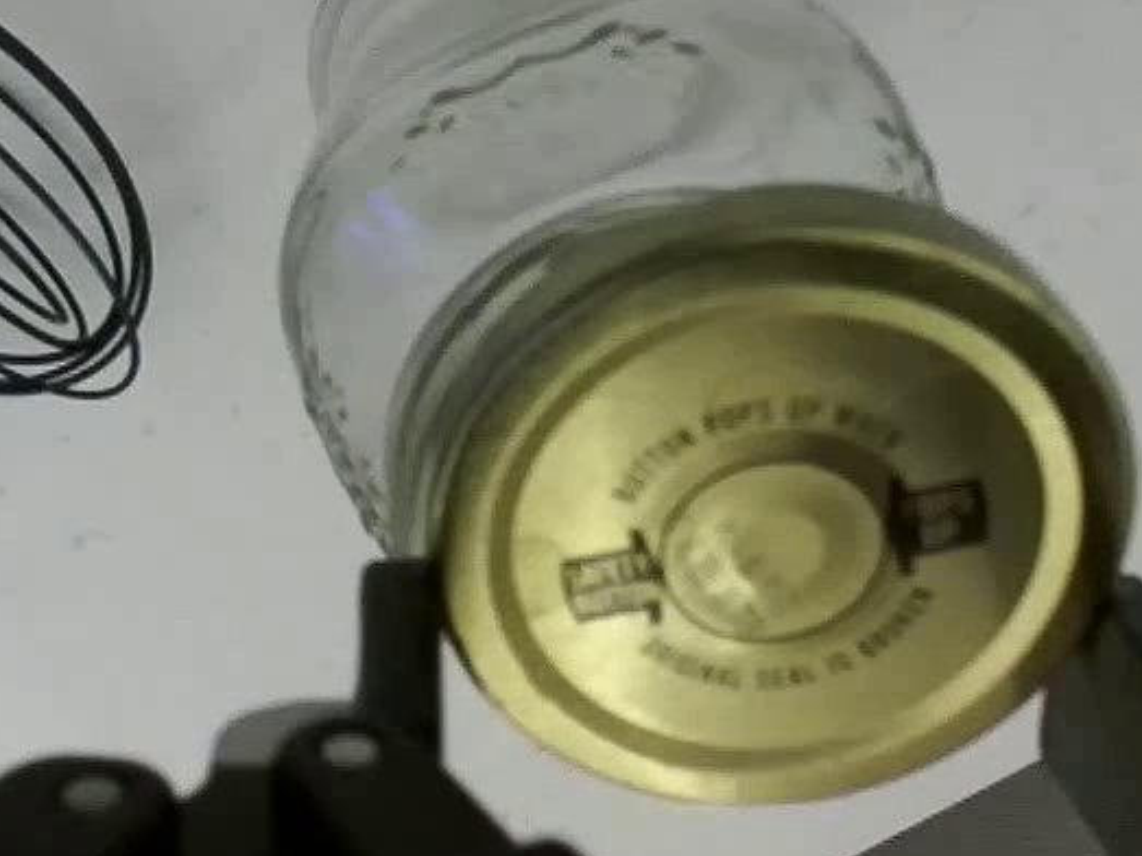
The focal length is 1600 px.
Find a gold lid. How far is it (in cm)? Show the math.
Location: (787, 483)
Opposite edges: (549, 745), (1023, 271)
Apparent size = sqrt((1023 - 549)^2 + (745 - 271)^2) = 670 px
Real size ≈ 6.4 cm
Depth = focal length * real size / apparent size = 1600 * 6.4 / 670 = 15.3 cm
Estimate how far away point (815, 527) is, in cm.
15.2
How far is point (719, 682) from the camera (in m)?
0.158
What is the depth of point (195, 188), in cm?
32.6
